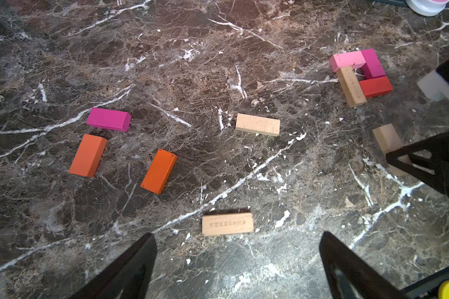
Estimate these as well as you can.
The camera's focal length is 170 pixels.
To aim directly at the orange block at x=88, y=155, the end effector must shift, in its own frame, down.
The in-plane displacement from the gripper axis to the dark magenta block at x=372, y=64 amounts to 269 mm right and 73 mm up.
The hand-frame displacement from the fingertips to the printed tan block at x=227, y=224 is 13 mm left, 119 mm down and 109 mm forward.
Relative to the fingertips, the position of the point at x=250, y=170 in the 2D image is higher.
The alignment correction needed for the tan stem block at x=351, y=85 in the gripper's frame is 217 mm right and 40 mm up.
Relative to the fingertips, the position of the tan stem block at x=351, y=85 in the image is higher.
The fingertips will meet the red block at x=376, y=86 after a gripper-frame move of 265 mm right, 38 mm up and 267 mm forward.
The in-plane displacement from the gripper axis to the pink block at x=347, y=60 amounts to 219 mm right and 79 mm up.
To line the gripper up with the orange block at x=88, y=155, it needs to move 230 mm left.
